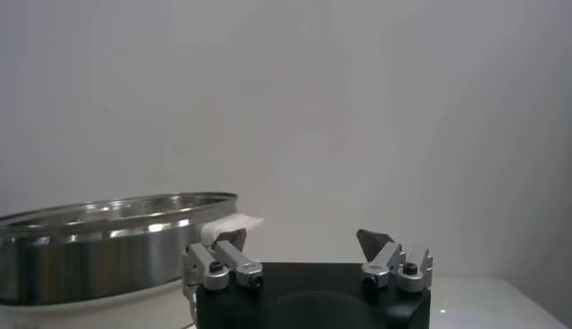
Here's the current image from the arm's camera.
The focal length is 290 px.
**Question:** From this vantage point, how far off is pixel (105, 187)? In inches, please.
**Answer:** 31.1 inches.

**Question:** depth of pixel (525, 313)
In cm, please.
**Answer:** 47.4 centimetres.

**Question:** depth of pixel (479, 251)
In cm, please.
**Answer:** 59.5 centimetres.

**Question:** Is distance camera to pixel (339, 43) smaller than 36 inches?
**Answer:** Yes.

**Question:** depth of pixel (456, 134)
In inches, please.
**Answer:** 23.3 inches.

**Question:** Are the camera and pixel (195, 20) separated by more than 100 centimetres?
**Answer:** No.

